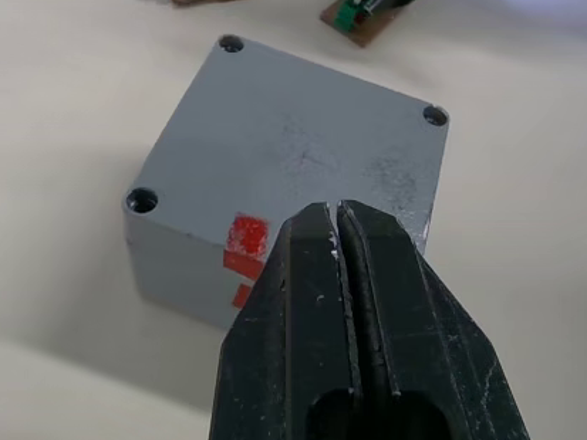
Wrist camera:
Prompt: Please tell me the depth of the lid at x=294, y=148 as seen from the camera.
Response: 15.9 cm

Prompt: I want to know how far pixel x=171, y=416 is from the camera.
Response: 16.2 cm

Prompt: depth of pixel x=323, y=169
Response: 15.6 cm

